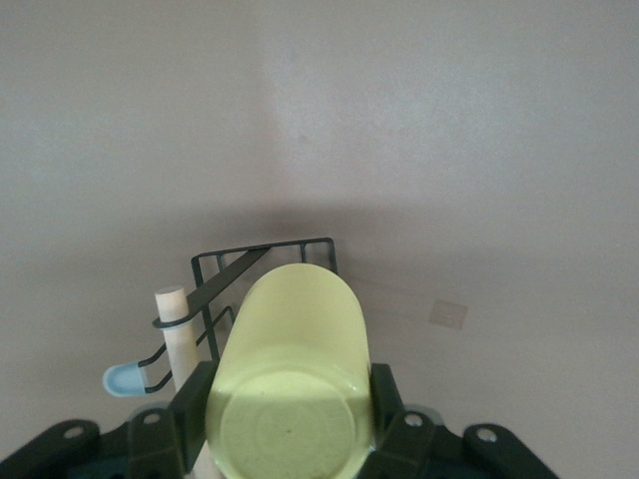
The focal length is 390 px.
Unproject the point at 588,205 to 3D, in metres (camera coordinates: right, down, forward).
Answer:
(0.220, -0.030, 0.317)

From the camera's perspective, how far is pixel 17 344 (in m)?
0.404

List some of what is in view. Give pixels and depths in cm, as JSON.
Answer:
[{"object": "yellow cup", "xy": [290, 379], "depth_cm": 11.9}]

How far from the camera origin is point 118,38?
333mm

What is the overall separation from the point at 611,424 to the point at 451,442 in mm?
347

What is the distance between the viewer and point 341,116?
32.5 centimetres

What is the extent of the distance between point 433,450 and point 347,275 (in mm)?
247

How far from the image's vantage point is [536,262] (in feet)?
1.082

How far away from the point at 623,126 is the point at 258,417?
0.348 metres

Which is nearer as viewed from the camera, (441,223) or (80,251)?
(441,223)

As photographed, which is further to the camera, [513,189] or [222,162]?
[222,162]

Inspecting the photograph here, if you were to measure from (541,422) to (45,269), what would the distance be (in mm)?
502

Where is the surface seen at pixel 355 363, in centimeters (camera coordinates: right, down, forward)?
(1.2, 4.2, 13.1)

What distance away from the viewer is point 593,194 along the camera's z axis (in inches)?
12.39

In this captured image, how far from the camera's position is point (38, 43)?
34.1cm

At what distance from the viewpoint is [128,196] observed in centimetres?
35.9

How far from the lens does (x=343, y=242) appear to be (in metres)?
0.345

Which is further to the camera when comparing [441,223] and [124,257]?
[124,257]
